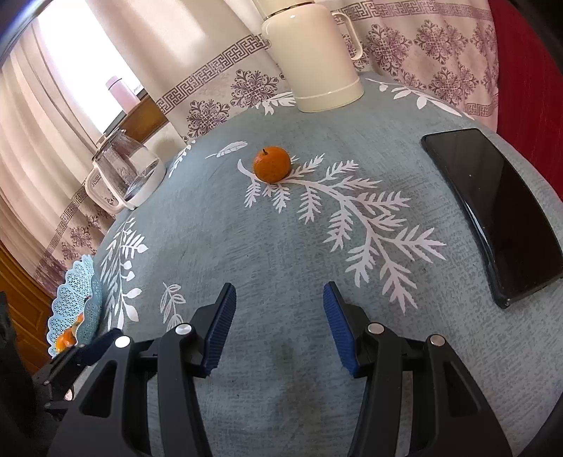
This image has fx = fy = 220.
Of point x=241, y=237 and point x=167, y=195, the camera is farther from point x=167, y=195.
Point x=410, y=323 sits 0.092 metres from the camera.
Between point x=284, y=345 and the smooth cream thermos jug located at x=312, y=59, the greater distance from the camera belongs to the smooth cream thermos jug located at x=312, y=59.
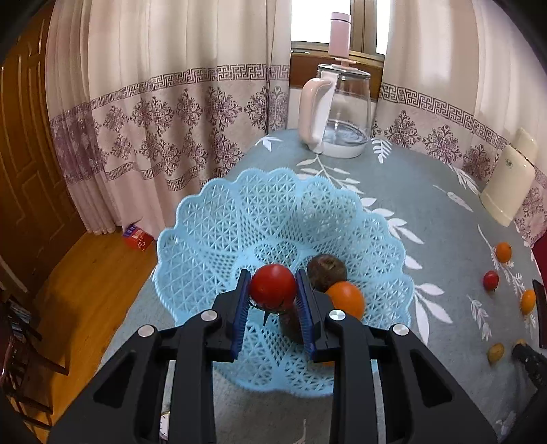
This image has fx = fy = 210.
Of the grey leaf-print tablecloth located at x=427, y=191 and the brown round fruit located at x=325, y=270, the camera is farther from the grey leaf-print tablecloth.
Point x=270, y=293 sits 0.105 metres from the camera.
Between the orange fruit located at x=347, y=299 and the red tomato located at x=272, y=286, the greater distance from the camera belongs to the orange fruit.
